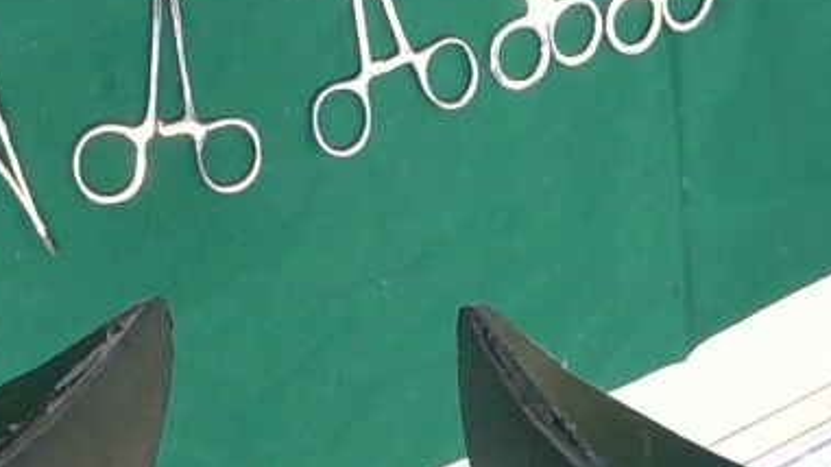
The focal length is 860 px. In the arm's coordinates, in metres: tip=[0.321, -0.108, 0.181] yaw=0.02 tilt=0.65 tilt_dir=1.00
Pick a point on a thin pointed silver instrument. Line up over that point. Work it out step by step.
Thin pointed silver instrument: at (537, 25)
Where the gripper would land: (150, 112)
Gap right in the image ~ 0.153 m
Gap up in the image ~ 0.023 m
Image right, in the arm's axes = (cos(yaw), sin(yaw)) = (cos(0.02), sin(0.02)) = (1.000, 0.020)
Image up, in the arm's axes = (-sin(yaw), cos(yaw)) = (-0.020, 1.000)
Move = gap right * image right + gap up * image up = 0.153 * (1.000, 0.020) + 0.023 * (-0.020, 1.000) = (0.153, 0.026) m
Target = tip + move = (0.321, -0.108) + (0.153, 0.026) = (0.474, -0.082) m
Distance to move = sqrt(0.153**2 + 0.026**2) = 0.155 m
Lined up to begin with (within 0.02 m)? 0.155 >= 0.02, so no
